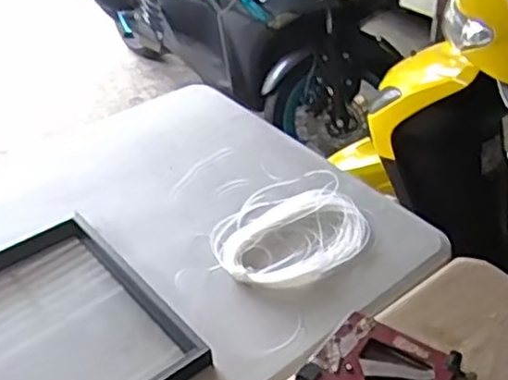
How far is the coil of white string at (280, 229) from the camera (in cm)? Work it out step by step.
Endpoints: (230, 276), (349, 197)
Actual size ≈ 22.7 cm
Size in the image = sqrt((349 - 230)^2 + (276 - 197)^2) = 143 px
Focal length ≈ 660 px
Distance from the camera = focal length * actual size / size in the image = 660 * 22.7 / 143 = 104.8 cm
